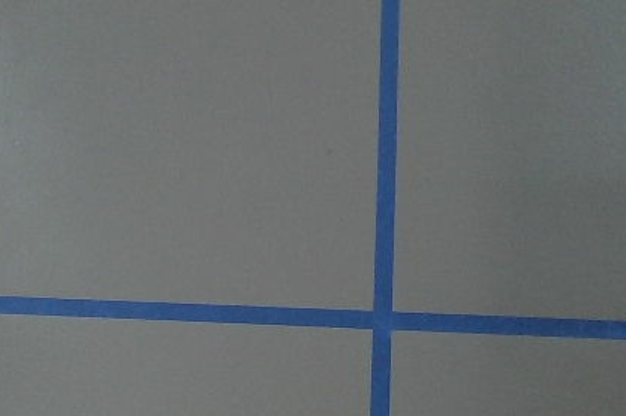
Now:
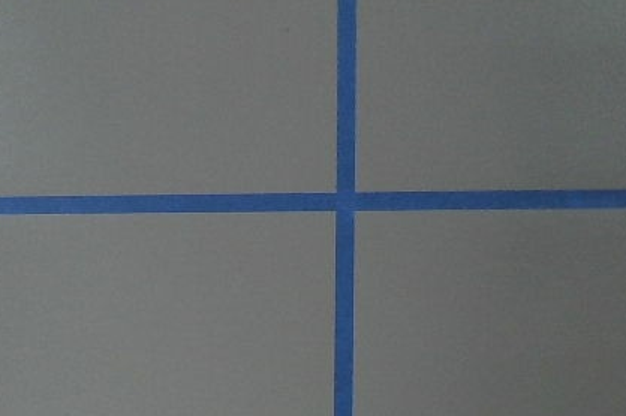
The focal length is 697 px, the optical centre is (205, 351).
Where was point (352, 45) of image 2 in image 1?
[392, 170]
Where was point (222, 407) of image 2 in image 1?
out of view
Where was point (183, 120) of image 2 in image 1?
[222, 232]
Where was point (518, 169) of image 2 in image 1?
[555, 298]
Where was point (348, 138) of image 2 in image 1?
[386, 258]
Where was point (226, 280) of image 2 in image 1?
[259, 392]
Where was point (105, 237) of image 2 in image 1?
[138, 342]
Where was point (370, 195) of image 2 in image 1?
[407, 315]
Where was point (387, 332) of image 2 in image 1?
out of view
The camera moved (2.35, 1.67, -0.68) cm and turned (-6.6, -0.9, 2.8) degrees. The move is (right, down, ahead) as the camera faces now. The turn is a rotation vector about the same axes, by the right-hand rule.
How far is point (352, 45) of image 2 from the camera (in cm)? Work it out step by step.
Same point in image 1: (392, 170)
Lens distortion: small
Without the rotation = (392, 170) rotated by (6.6, 0.9, -2.8) degrees = (400, 71)
Shift in x = 400 - 352 = 48 px
Pixels from centre = 400 - 205 = 195 px
Depth = (focal length × move right - pixels from centre × move ahead) / shift = (697 × 2.35 - 195 × (-0.68)) / 48 = (1637.95 - (-132.6)) / 48 = 1770.55 / 48 = 36.9 cm
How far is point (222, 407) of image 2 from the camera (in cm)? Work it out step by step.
Same point in image 1: out of view, so can't triangulate
Depth ≈ 38.9 cm
